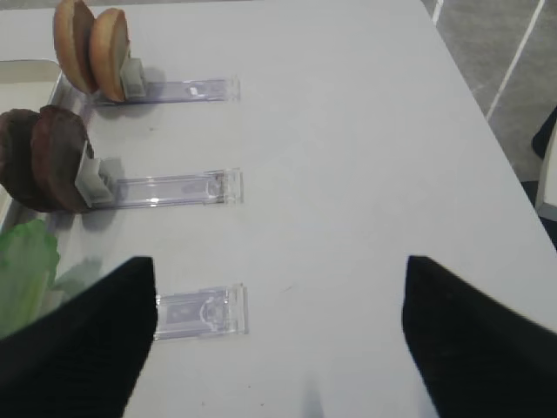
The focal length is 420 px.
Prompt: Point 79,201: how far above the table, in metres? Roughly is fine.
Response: Its height is 0.03 metres.

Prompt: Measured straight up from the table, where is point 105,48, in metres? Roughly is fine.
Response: Its height is 0.08 metres.

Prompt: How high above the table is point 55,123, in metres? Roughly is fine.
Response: It's 0.09 metres up.

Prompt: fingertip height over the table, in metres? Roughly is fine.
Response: The drop is 0.21 metres.

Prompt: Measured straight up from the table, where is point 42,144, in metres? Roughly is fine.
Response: It's 0.09 metres up.

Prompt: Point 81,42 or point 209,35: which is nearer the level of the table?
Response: Point 209,35 is lower.

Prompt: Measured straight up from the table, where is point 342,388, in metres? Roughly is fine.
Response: Its height is 0.00 metres.

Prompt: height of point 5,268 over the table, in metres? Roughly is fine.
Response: It's 0.10 metres up.

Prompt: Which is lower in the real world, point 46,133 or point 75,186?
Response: It's point 75,186.

